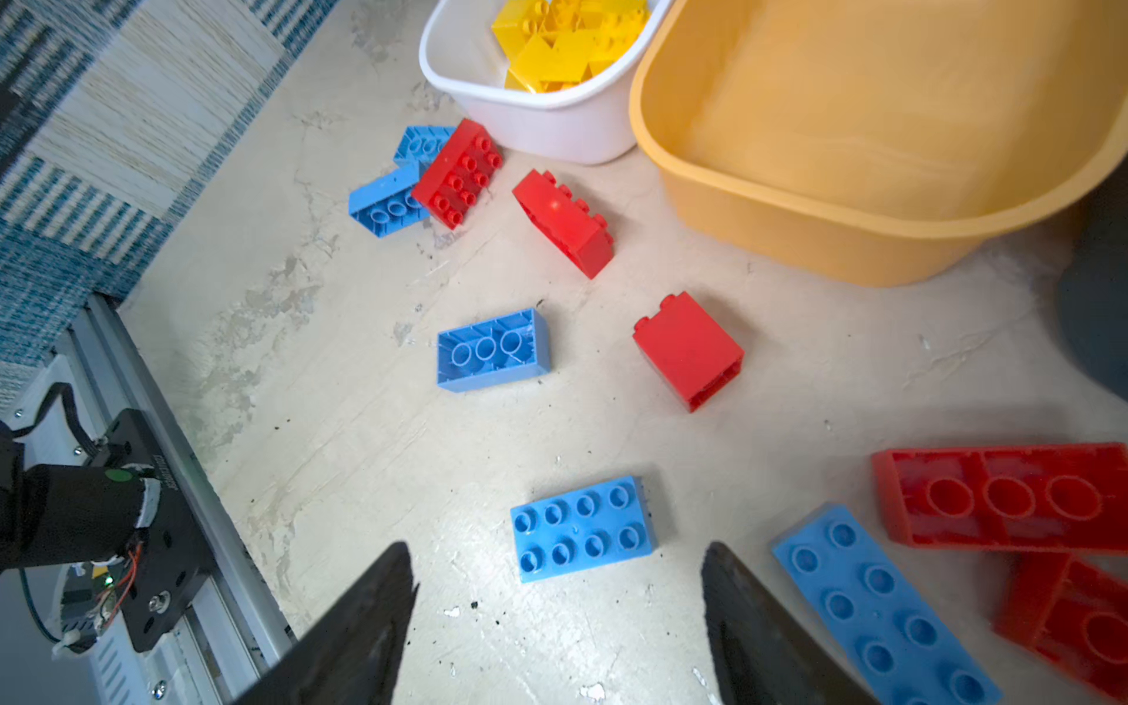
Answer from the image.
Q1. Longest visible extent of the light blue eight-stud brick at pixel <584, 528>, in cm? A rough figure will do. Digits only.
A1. 7

